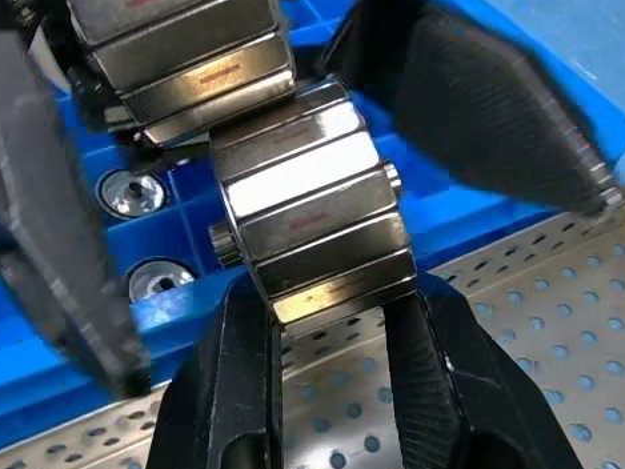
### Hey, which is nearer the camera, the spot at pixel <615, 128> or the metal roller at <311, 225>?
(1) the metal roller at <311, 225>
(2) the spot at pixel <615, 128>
1

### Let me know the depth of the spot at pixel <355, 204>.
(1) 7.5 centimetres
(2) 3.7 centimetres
1

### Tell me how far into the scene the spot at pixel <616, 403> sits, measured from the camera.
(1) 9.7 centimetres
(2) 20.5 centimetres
2

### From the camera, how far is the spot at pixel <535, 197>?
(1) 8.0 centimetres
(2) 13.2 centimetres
1

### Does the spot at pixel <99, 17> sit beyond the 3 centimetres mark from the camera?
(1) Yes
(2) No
1

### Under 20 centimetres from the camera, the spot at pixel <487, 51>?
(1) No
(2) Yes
2

